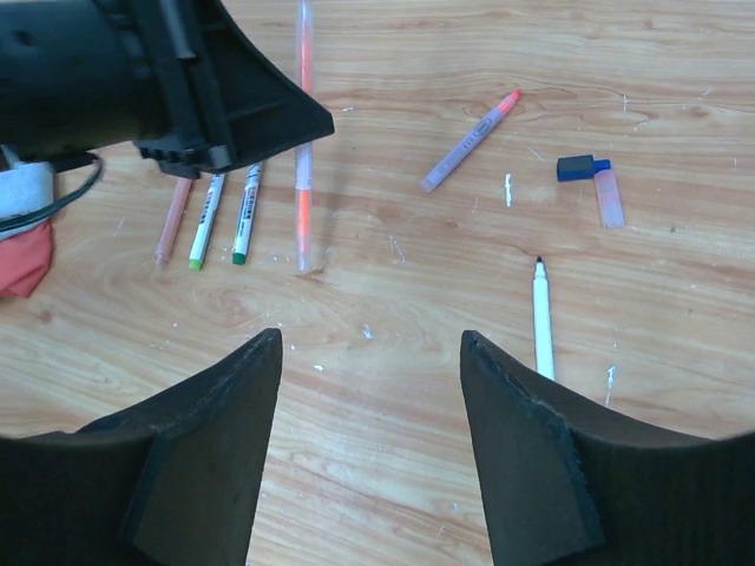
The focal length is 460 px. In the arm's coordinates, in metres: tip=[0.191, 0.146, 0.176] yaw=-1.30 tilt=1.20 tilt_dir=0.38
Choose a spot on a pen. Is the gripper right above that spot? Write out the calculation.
Pen: at (493, 117)
Spot straight below the gripper: (429, 388)
Gap right in the picture ≈ 0.056 m
Gap up in the picture ≈ 0.195 m
Picture right, in the arm's axes = (cos(yaw), sin(yaw)) = (cos(-1.30), sin(-1.30)) = (0.267, -0.964)
Picture up, in the arm's axes = (-sin(yaw), cos(yaw)) = (0.964, 0.267)
Move = gap right × picture right + gap up × picture up = 0.056 × (0.267, -0.964) + 0.195 × (0.964, 0.267) = (0.203, -0.002) m
Goal = tip + move = (0.191, 0.146) + (0.203, -0.002) = (0.394, 0.144) m
Length of the move = √(0.203² + (-0.002)²) = 0.203 m
Lined up (within 0.02 m)? 0.203 ≥ 0.02, so no
